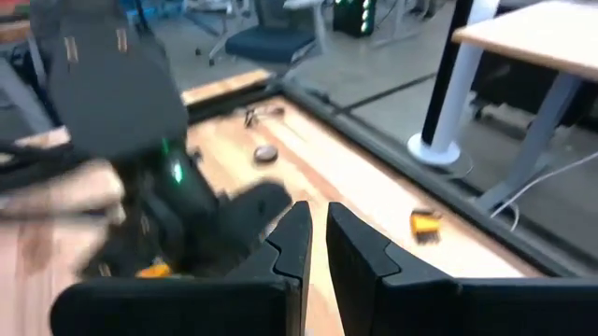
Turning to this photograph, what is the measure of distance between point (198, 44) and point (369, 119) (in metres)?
2.308

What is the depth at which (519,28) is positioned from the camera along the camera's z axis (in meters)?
1.080

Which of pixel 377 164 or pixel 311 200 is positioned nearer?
pixel 311 200

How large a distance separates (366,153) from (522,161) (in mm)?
1244

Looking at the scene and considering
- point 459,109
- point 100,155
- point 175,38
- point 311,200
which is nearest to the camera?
point 100,155

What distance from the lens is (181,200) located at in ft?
0.625

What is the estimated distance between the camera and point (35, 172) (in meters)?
0.564

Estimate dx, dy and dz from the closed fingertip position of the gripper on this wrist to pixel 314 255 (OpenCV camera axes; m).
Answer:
(0.011, 0.101, 0.310)

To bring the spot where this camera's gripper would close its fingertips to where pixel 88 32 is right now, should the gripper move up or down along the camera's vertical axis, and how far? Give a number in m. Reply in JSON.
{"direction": "up", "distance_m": 0.091}

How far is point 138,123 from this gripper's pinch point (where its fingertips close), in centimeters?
11.9

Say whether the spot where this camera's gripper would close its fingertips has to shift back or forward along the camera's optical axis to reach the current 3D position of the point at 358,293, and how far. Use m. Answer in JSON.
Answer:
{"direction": "back", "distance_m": 0.039}

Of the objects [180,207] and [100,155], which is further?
[180,207]

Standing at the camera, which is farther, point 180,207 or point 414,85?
point 414,85

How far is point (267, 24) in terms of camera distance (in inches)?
82.30

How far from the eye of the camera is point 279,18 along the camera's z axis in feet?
6.665

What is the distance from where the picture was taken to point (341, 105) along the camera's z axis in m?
2.321

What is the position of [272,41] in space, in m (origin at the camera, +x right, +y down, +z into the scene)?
(-0.163, -0.787, 1.886)

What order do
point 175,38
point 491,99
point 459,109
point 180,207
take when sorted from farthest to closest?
point 175,38 > point 491,99 > point 459,109 > point 180,207

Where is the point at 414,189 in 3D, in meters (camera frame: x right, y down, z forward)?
(0.194, 0.036, 0.510)

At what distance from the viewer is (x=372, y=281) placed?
6.2cm

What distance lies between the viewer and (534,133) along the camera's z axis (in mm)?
1338

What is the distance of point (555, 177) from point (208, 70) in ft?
8.853

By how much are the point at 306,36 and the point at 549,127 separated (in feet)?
4.489

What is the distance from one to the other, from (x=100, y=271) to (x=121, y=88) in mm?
113

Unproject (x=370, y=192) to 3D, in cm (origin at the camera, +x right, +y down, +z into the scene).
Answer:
(12.0, 4.1, 51.0)

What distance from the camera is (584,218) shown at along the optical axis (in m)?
1.395

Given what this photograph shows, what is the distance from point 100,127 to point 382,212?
1.334 ft
